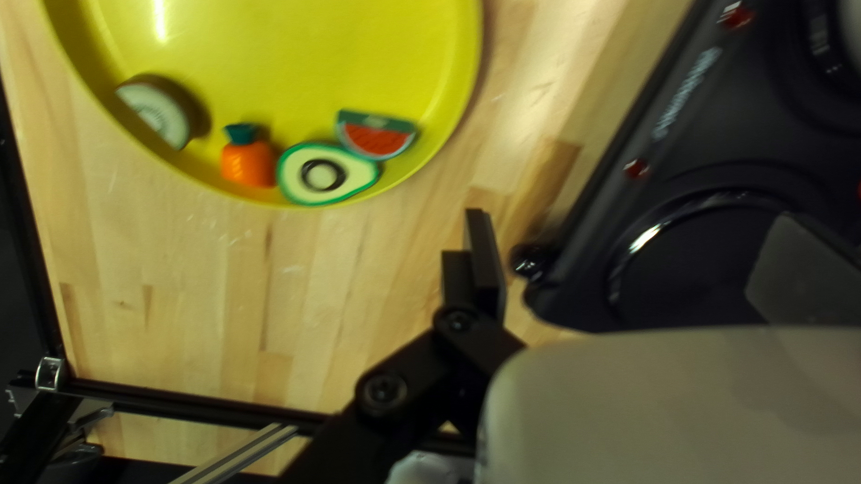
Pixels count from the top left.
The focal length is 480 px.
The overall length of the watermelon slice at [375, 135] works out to 2 inches.
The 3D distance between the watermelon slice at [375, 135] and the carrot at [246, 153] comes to 3 inches.
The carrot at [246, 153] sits 12 inches from the camera.
